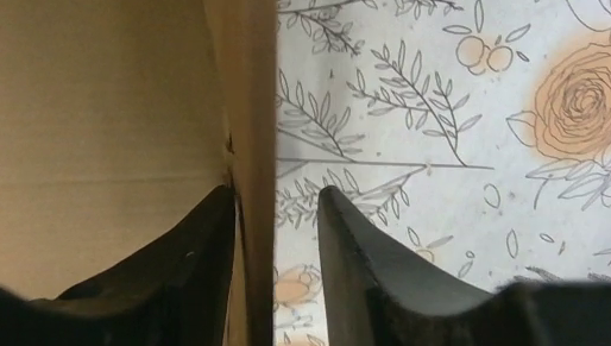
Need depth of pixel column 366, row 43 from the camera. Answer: approximately 5.8 inches
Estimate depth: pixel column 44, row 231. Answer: approximately 6.1 inches
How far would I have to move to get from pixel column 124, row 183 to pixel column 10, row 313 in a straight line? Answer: approximately 4.8 inches
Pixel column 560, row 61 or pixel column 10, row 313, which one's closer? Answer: pixel column 10, row 313
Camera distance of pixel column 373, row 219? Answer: approximately 7.0 inches
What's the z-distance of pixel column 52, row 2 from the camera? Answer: approximately 4.9 inches
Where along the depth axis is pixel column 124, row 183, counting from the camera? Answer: approximately 6.0 inches
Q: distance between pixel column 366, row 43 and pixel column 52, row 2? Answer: approximately 3.4 inches
